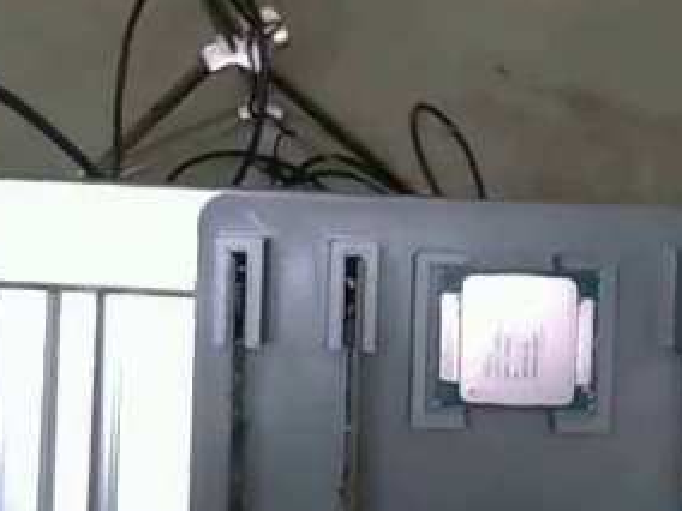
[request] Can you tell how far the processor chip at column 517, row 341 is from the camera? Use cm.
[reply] approximately 30.5 cm
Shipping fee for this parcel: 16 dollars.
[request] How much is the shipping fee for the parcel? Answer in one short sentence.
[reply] The shipping fee is 16 dollars.
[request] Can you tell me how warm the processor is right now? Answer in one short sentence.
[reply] I can't tell how warm the processor is just from what I see.
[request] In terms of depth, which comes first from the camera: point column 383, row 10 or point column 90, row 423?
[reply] point column 90, row 423
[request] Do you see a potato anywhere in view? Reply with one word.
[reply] No
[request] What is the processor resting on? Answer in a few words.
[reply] A grey holder with raised brackets.
